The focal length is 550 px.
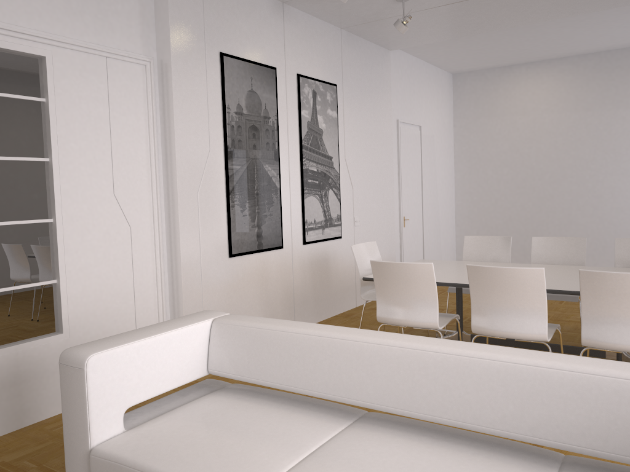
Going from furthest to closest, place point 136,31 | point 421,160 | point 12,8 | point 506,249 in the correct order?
point 421,160, point 506,249, point 136,31, point 12,8

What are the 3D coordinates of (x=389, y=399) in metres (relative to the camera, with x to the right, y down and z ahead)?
(0.27, 0.64, 2.01)

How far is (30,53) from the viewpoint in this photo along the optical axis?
3490mm

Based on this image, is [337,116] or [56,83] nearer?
[56,83]

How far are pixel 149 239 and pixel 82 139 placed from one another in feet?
3.00

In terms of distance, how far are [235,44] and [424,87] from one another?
478cm

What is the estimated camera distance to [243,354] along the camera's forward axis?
240cm

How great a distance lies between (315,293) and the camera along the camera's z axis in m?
5.94

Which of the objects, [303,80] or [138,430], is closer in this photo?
[138,430]

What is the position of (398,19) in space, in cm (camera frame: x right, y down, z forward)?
(83, -201, 536)

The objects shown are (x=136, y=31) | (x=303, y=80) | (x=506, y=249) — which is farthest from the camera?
(x=303, y=80)

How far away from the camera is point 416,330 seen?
548cm

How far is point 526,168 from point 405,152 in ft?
8.45

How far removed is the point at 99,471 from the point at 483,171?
8889 mm

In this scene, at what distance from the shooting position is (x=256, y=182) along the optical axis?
5073mm

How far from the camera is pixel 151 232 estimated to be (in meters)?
4.29

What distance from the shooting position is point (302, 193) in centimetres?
571

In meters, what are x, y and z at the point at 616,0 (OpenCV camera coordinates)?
(3.15, -2.35, 5.70)

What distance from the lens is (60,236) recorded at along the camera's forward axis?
3660 mm

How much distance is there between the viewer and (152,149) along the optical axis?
14.0 ft

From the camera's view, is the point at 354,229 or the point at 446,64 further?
the point at 446,64

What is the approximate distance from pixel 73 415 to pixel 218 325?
0.70m

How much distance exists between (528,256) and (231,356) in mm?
8123
